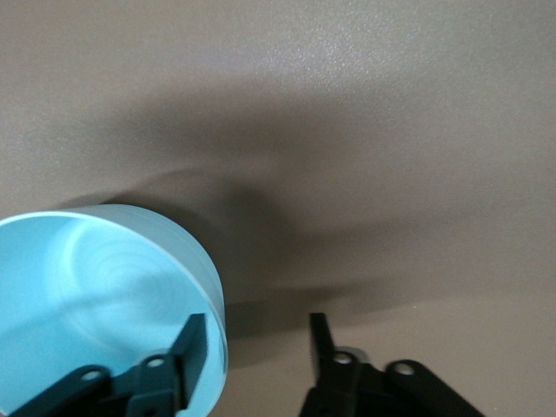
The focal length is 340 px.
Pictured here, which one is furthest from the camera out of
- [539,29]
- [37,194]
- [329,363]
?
[37,194]

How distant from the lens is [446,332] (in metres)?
0.186

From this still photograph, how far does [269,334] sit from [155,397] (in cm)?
10.8

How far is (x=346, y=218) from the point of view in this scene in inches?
6.68

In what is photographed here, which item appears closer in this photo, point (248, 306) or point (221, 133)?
point (221, 133)

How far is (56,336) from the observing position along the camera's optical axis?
0.606 ft

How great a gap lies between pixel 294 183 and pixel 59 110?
0.383ft

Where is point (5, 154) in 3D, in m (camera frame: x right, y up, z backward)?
(-0.136, 0.028, -0.165)

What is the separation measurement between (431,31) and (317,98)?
55 millimetres

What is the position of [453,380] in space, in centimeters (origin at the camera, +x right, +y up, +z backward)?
(10.2, -10.1, -19.6)

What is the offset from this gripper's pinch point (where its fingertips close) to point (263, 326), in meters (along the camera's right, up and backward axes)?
(0.001, -0.007, -0.029)

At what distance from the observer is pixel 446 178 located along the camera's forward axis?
6.28 inches

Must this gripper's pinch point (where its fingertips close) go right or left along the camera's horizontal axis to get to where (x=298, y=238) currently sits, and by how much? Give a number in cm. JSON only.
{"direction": "right", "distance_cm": 2.0}

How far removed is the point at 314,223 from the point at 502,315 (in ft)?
0.378

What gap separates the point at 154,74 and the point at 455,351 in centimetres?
21.5

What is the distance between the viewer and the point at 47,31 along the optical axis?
0.148m

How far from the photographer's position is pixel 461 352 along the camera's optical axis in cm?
18.9

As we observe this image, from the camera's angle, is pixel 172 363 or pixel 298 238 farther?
pixel 298 238

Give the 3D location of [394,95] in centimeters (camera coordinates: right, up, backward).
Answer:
(5.1, 5.1, -14.9)

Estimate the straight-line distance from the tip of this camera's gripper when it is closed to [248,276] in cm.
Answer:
3.1

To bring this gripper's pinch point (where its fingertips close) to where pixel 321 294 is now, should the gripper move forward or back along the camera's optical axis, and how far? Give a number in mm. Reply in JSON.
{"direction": "forward", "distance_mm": 21}

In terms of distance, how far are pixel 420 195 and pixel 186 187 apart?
0.378 ft

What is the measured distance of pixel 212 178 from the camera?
0.167 metres

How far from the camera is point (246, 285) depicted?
185mm

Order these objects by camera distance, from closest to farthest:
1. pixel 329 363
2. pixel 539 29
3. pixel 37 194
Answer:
pixel 329 363, pixel 539 29, pixel 37 194

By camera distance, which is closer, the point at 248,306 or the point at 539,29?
the point at 539,29

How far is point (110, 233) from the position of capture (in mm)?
174
